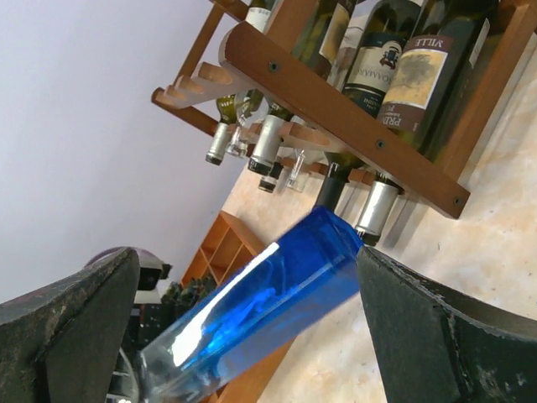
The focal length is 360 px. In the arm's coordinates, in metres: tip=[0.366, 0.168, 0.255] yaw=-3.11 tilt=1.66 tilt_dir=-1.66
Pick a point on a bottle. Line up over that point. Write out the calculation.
Bottle: at (315, 49)
Spot straight below the gripper: (524, 394)
Gap right in the picture ≈ 0.024 m (as if seen from straight overhead; perspective puts the point's pixel left of the landing spot)
Gap up in the picture ≈ 0.325 m
Picture right, in the arm's axes = (cos(yaw), sin(yaw)) = (cos(-3.11), sin(-3.11)) = (-1.000, -0.032)
Picture up, in the arm's axes = (-sin(yaw), cos(yaw)) = (0.032, -1.000)
Move = gap right * picture right + gap up * picture up = 0.024 * (-1.000, -0.032) + 0.325 * (0.032, -1.000) = (-0.014, -0.326) m
New position = tip + move = (0.366, 0.168) + (-0.014, -0.326) = (0.352, -0.158) m
Distance to move = sqrt((-0.014)^2 + (-0.326)^2) = 0.326 m
Already lined up (within 0.02 m)? 0.326 >= 0.02, so no
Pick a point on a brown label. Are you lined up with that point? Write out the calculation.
Brown label: at (424, 56)
Spot straight below the gripper: (524, 394)
Gap right in the picture ≈ 0.097 m (as if seen from straight overhead; perspective puts the point's pixel left of the landing spot)
Gap up in the picture ≈ 0.272 m
Picture right, in the arm's axes = (cos(yaw), sin(yaw)) = (cos(-3.11), sin(-3.11)) = (-1.000, -0.032)
Picture up, in the arm's axes = (-sin(yaw), cos(yaw)) = (0.032, -1.000)
Move = gap right * picture right + gap up * picture up = 0.097 * (-1.000, -0.032) + 0.272 * (0.032, -1.000) = (-0.088, -0.275) m
New position = tip + move = (0.366, 0.168) + (-0.088, -0.275) = (0.278, -0.107) m
Distance to move = sqrt((-0.088)^2 + (-0.275)^2) = 0.289 m
Lined up (within 0.02 m)? 0.289 >= 0.02, so no
